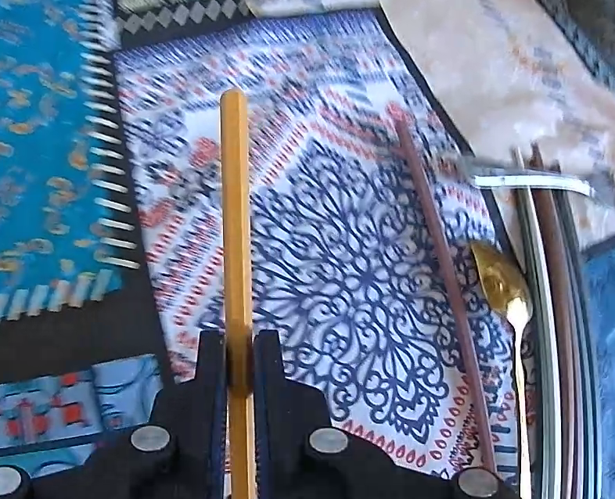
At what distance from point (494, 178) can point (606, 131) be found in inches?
4.75

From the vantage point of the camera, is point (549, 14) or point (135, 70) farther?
point (549, 14)

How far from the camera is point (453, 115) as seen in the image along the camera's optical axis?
10.20 inches

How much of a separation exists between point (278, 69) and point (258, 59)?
0.01m

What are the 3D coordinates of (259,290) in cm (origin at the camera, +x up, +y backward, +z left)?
(-1.8, -20.5, 2.0)

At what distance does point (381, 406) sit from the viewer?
0.19 metres

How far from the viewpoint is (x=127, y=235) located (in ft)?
0.67

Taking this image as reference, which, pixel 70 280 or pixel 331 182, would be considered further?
pixel 331 182

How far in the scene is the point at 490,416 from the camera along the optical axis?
7.76 inches

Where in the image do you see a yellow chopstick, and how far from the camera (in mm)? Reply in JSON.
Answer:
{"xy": [236, 209], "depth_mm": 124}

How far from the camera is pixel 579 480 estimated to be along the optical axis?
0.19 metres

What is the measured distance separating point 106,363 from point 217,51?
179 millimetres

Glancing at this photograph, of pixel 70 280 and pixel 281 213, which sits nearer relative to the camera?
pixel 70 280

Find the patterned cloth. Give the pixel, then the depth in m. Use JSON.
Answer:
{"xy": [344, 220], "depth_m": 0.224}

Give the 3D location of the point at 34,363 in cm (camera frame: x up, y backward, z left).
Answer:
(-5.0, -17.5, 11.3)

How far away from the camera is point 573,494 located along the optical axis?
0.599 feet

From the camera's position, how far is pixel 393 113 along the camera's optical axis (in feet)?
0.84

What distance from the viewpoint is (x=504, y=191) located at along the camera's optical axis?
24.2 cm

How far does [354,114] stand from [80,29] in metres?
0.18

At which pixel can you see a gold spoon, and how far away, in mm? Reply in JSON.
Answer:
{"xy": [498, 279], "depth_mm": 217}

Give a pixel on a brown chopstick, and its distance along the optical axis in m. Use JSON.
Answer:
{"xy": [446, 260], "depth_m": 0.216}
